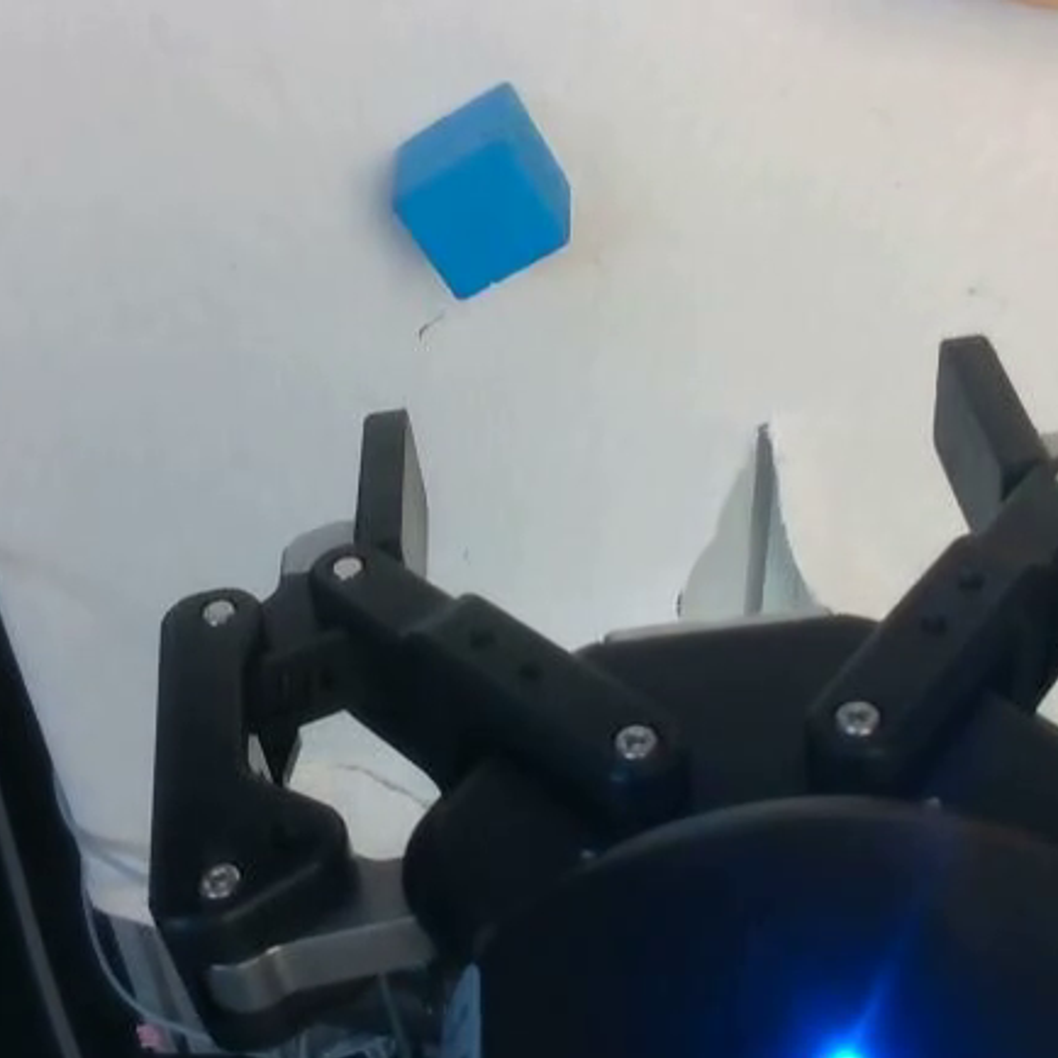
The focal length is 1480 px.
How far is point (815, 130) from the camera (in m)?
0.572
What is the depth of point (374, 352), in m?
0.648
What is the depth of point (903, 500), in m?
0.684
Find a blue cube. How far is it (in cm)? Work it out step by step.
Location: (483, 186)
Opposite edges: (437, 122), (524, 269)
Apparent size = √((524 - 437)² + (269 - 122)²) = 171 px
Physical size ≈ 6.6 cm
Distance = focal length × physical size / apparent size = 1480 × 6.6 / 171 = 57.1 cm
